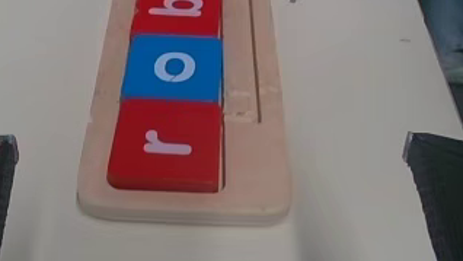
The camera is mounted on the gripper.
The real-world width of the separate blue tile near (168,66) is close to 0.031 m.
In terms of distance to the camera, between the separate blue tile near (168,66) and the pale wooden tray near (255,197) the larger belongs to the separate blue tile.
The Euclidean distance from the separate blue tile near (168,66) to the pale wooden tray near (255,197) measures 0.054 m.
